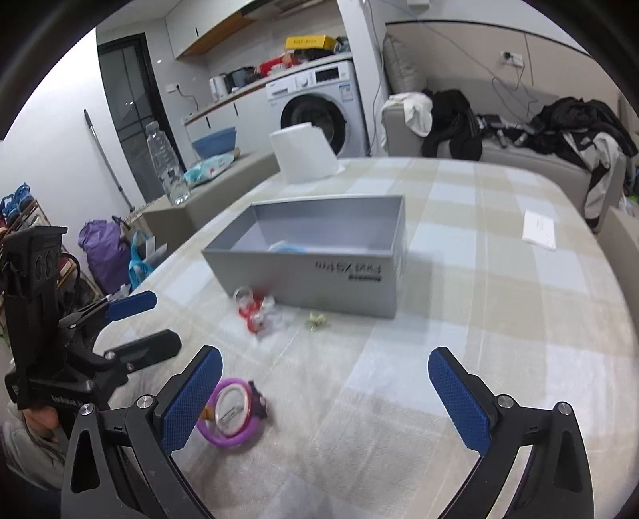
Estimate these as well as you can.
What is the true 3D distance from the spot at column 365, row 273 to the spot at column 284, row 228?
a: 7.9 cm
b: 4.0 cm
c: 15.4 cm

c

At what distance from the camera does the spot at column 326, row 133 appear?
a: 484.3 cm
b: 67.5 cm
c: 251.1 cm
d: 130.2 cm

d

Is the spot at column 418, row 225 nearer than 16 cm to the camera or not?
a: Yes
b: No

b

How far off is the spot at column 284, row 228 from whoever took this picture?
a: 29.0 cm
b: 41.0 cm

a

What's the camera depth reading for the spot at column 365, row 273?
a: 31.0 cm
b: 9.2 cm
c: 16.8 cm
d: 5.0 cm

c

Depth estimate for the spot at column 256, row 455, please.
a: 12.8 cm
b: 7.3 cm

a

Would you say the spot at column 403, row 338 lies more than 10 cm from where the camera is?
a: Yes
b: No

a

